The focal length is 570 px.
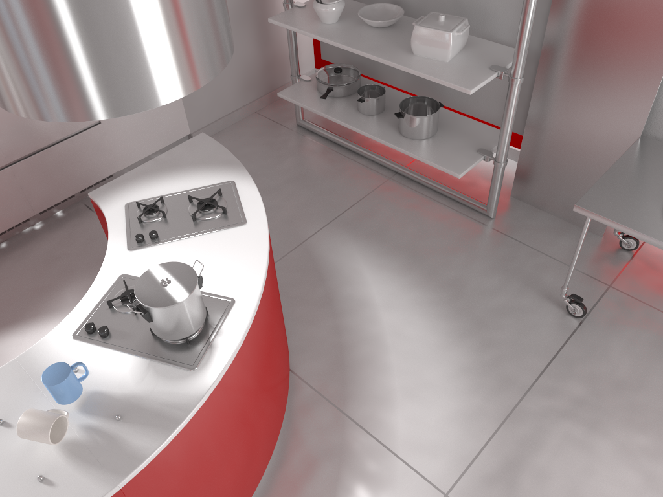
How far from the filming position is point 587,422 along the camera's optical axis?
8.21ft

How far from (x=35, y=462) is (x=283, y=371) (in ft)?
3.48

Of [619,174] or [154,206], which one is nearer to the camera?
[154,206]

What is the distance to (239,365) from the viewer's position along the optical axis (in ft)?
6.04

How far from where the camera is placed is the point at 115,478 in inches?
59.3

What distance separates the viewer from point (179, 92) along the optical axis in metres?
1.37

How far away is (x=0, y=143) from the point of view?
3.24m

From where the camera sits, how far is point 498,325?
291cm

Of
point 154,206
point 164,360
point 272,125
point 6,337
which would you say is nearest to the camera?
point 164,360

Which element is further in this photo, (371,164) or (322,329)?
(371,164)

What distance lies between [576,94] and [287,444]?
88.8 inches

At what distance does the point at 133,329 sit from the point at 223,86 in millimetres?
2777

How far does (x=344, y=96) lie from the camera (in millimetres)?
3830

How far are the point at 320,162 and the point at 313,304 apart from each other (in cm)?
131

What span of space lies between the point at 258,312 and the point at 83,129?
7.54 feet

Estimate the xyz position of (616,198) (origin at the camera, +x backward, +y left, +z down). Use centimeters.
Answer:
(-253, -125, -22)

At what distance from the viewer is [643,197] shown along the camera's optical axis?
2526 millimetres

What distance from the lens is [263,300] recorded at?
2.00 metres

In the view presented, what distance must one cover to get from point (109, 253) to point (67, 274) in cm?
139

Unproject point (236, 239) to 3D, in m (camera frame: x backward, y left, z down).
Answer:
(-2.16, 0.36, -0.04)

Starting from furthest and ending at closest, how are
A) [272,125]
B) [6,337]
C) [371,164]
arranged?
[272,125] > [371,164] > [6,337]

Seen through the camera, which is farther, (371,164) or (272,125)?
(272,125)

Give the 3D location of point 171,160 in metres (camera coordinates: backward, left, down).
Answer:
(-2.56, 0.71, -0.39)
